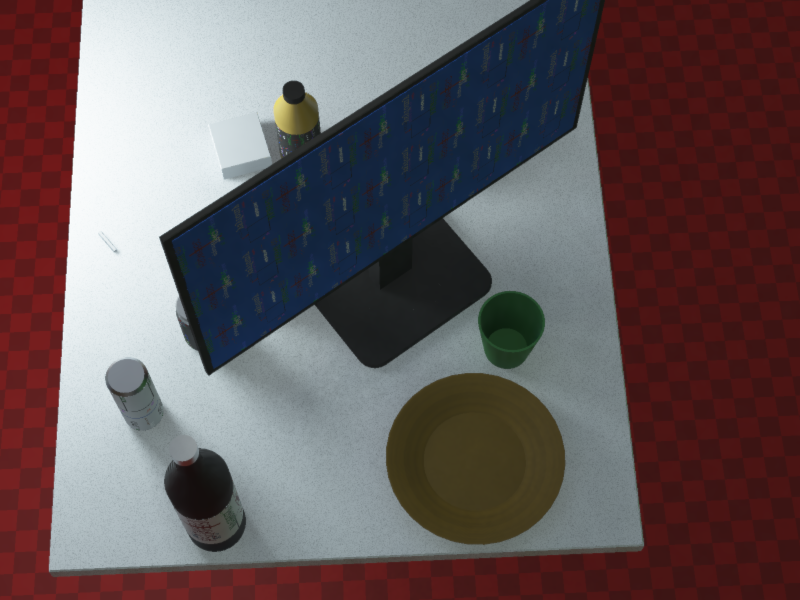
(1) Report the depth value at the plate.
A. 0.5 m
B. 1.2 m
C. 0.8 m
D. 1.8 m
Solution: D
(2) farther from camera: the box or the can?
A. the can
B. the box
Solution: B
(3) Determine the physical width of the plate.
Solution: 0.2 m
